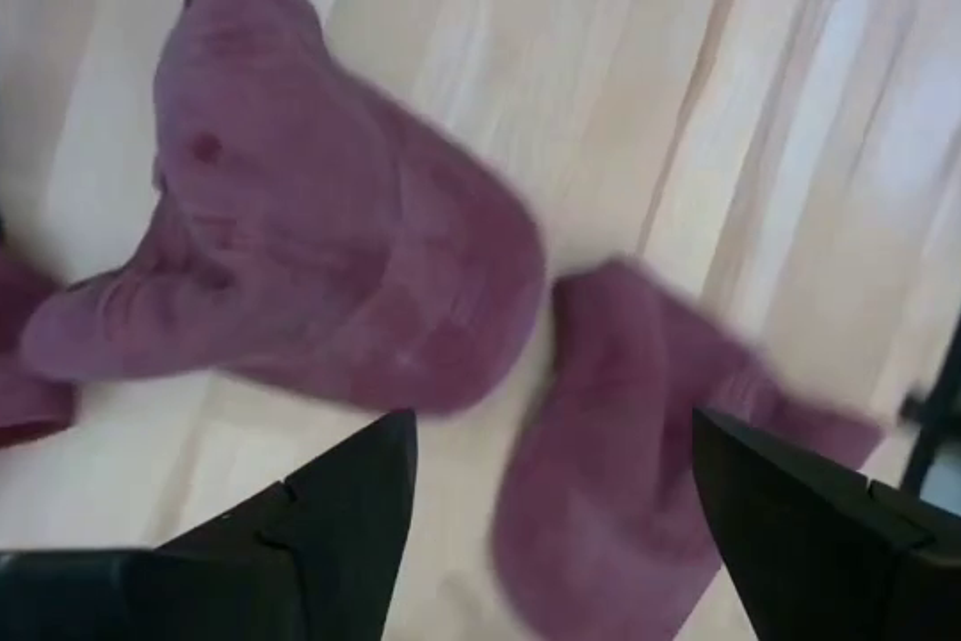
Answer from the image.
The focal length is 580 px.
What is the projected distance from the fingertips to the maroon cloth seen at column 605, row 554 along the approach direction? 129 millimetres
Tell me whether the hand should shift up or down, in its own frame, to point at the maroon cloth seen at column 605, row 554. down
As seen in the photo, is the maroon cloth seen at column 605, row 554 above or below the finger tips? below
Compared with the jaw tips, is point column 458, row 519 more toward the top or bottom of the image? bottom
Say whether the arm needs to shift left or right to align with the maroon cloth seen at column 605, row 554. right
